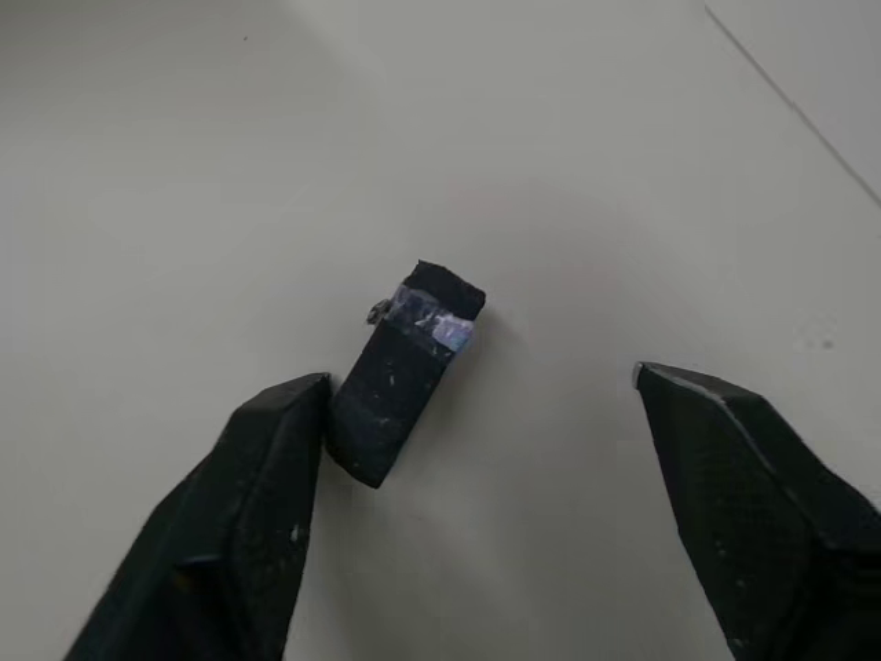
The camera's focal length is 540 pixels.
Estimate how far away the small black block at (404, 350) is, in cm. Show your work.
Physical span ≈ 3.8 cm
Endpoints: (337, 463), (451, 273)
Span in pixels = √((451 - 337)² + (463 - 273)²) = 222 px
Depth = focal length · physical span / span in pixels = 540 · 3.8 / 222 = 9.2 cm
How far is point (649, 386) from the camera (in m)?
0.094
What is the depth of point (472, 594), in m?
0.095
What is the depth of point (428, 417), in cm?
10.1
